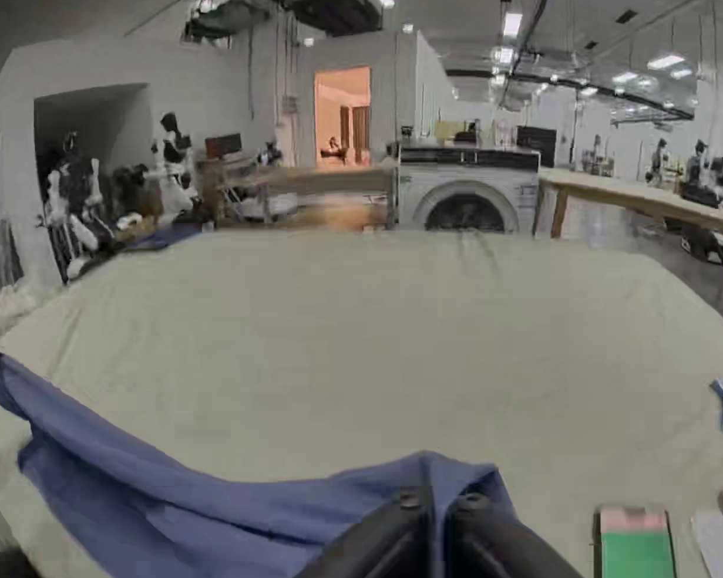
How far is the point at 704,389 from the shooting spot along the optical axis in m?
0.282

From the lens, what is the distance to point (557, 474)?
24.0 cm

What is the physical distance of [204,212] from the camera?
12.217 feet

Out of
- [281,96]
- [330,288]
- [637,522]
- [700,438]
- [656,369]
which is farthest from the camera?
[281,96]

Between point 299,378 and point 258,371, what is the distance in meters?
0.065

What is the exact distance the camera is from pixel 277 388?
40.3cm

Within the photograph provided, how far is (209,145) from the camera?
4.837 m

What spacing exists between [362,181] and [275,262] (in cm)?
87.8

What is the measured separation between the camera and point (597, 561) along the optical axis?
0.153 metres

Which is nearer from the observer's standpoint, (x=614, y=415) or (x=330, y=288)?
(x=614, y=415)

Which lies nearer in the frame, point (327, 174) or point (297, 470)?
point (297, 470)

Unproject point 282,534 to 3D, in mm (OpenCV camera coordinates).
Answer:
(-70, 179, 204)

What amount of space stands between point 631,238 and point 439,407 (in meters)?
4.319

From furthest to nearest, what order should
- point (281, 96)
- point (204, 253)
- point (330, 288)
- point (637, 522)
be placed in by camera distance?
1. point (281, 96)
2. point (204, 253)
3. point (330, 288)
4. point (637, 522)

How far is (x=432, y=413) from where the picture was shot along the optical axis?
338 millimetres

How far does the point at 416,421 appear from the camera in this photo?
1.088 feet

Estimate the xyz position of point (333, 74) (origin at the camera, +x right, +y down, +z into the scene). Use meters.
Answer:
(-0.755, -4.261, 5.889)

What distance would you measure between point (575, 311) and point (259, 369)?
53.0 cm

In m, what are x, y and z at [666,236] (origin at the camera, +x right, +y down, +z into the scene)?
(4.034, -0.901, 3.203)

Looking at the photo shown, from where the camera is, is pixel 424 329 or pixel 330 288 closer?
pixel 424 329

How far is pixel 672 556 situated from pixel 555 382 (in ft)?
0.836

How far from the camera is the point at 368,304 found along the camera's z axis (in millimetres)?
589

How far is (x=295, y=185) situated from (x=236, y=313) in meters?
1.214
